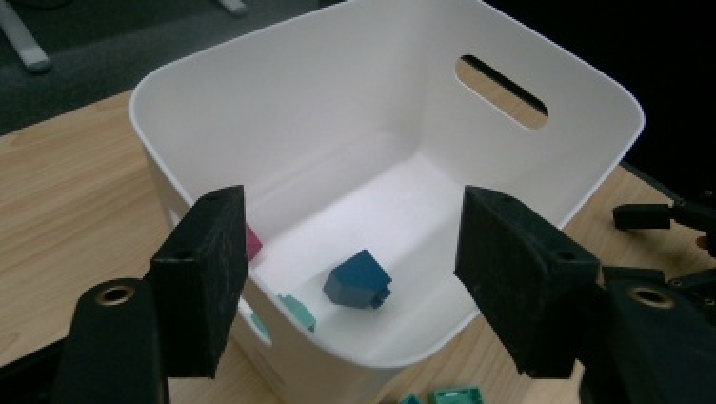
**Question:** To get the dark blue brick seen at (x=360, y=281) to the bin seen at (x=385, y=80), which way does it have to go in the frame: down or up?
**Answer:** up

**Question:** is a 18mm opening between the fingers wide enough for the dark blue brick seen at (x=360, y=281)? Reply YES or NO.
**Answer:** NO

